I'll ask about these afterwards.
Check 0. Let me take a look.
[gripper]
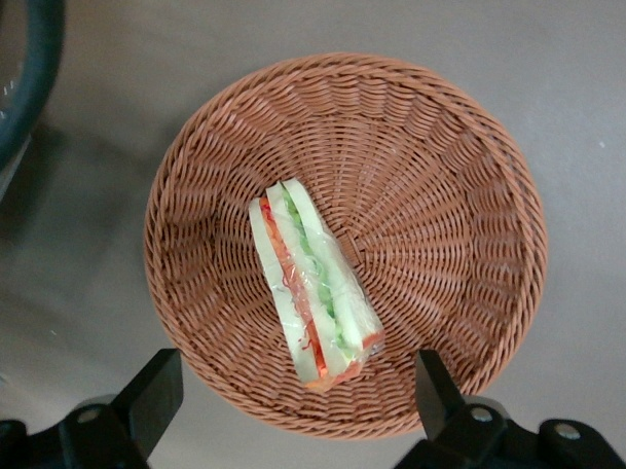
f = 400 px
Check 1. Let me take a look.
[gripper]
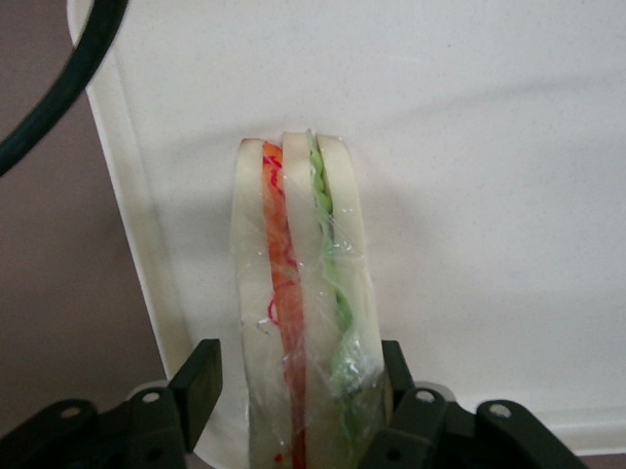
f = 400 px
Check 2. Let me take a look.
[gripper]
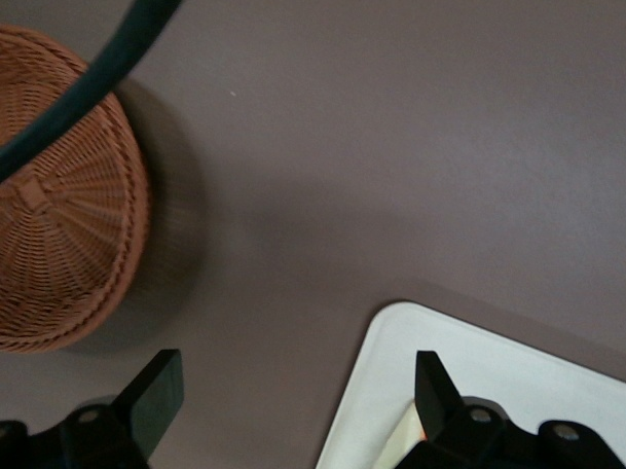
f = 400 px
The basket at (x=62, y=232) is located 344 mm from the end effector's fingertips.
